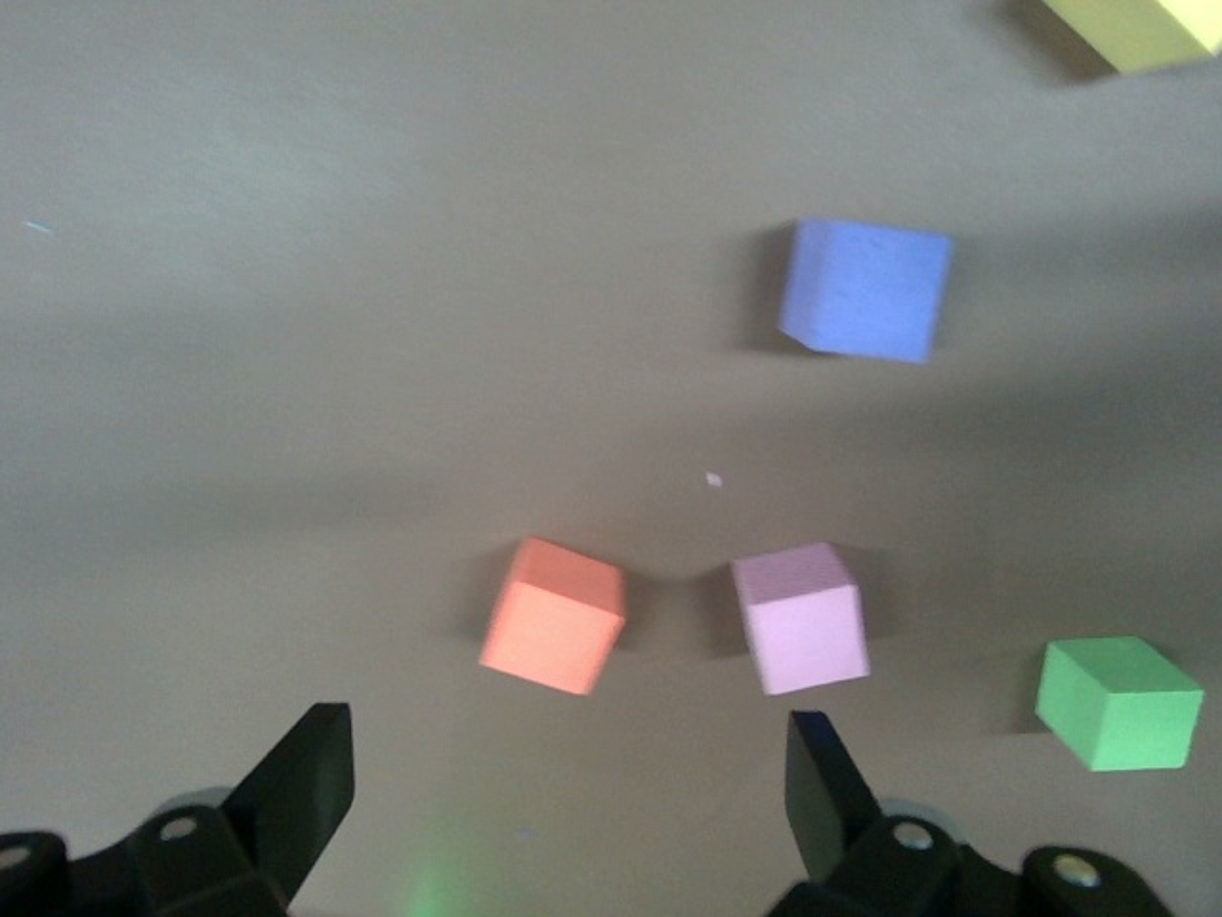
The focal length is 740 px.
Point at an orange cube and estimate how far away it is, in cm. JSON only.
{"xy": [558, 619], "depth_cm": 41.7}
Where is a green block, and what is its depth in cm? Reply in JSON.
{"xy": [1114, 702], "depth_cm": 44.2}
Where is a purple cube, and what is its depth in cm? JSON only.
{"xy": [799, 600], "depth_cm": 41.9}
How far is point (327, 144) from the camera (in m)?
0.382
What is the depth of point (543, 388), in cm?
43.2
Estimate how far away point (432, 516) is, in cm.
45.8
